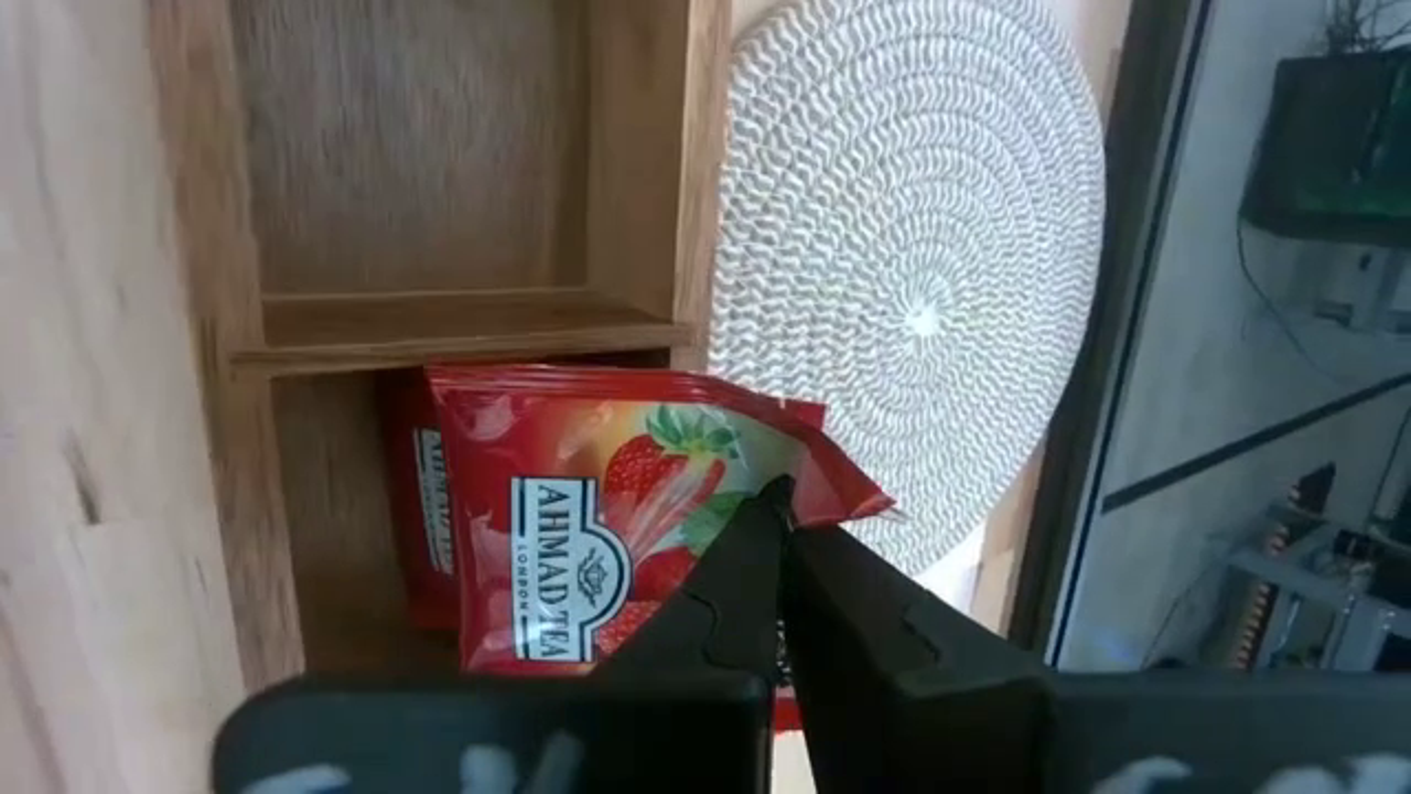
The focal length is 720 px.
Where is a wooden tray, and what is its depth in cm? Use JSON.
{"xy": [419, 199], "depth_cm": 13.8}
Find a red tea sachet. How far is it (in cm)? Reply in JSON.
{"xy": [596, 541], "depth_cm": 10.5}
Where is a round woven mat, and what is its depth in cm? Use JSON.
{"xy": [916, 243], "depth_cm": 21.5}
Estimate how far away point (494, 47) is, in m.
0.137
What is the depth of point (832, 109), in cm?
18.3
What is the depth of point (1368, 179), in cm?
216.7
